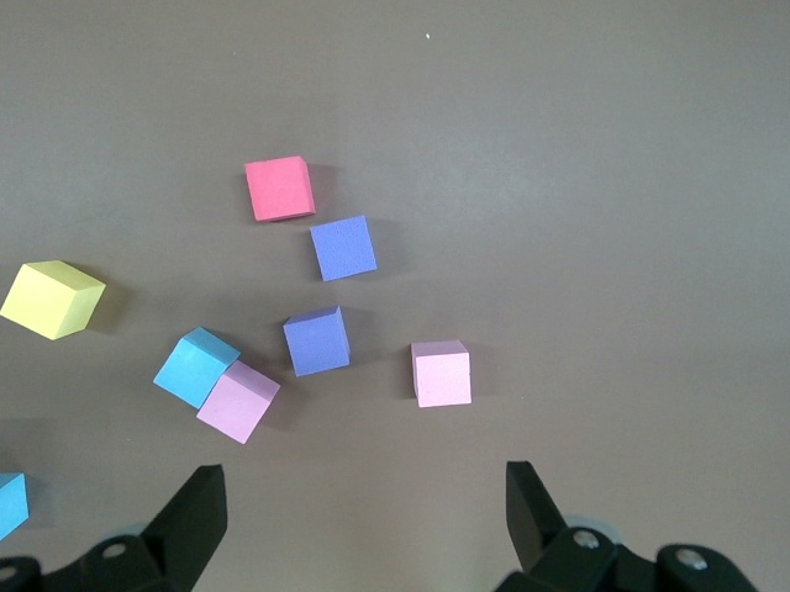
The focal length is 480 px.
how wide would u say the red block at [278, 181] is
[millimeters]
Roughly 64mm.

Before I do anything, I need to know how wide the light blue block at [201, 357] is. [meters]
Roughly 0.058m.

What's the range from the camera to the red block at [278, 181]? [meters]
Roughly 0.504m.

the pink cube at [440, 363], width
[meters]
Roughly 0.063m.

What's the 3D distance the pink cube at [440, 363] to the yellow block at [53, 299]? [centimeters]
Roughly 42.5cm.

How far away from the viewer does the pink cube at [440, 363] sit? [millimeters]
Roughly 539mm.

